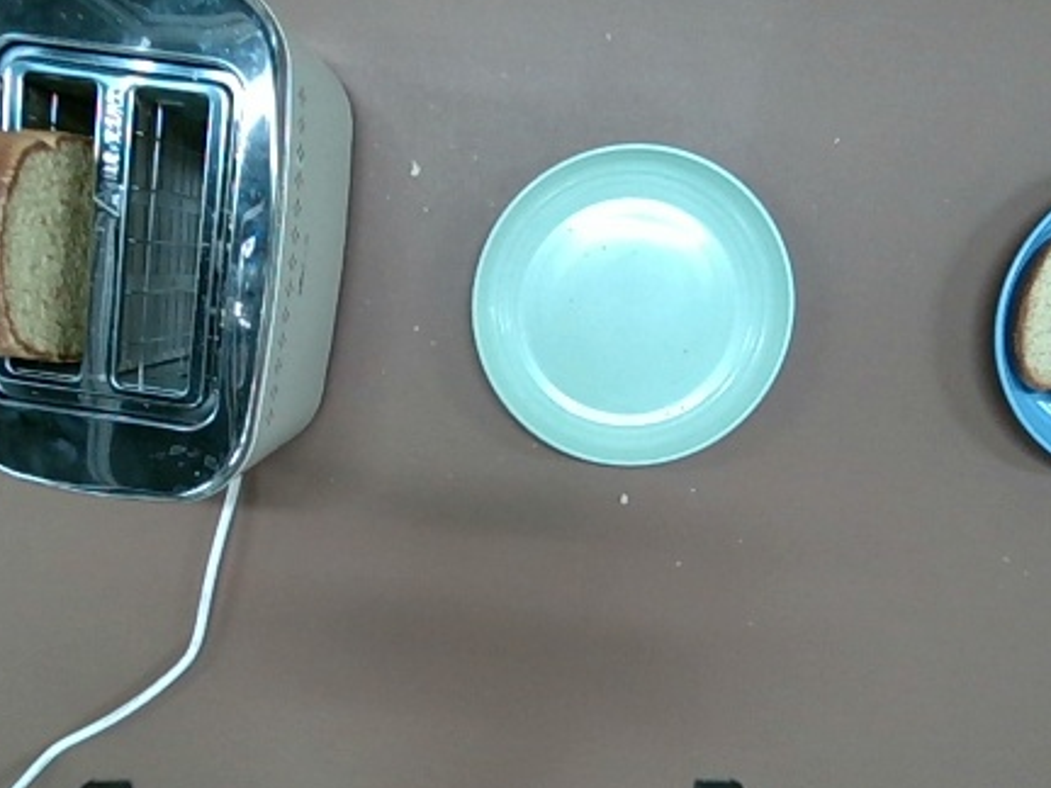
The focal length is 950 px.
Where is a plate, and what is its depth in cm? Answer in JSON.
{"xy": [633, 280], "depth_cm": 59.9}
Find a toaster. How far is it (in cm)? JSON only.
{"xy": [212, 117], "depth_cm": 42.2}
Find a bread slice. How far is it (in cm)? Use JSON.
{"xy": [27, 215], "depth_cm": 41.0}
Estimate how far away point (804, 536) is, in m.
0.630
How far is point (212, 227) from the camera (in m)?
0.429
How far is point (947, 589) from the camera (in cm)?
63.2
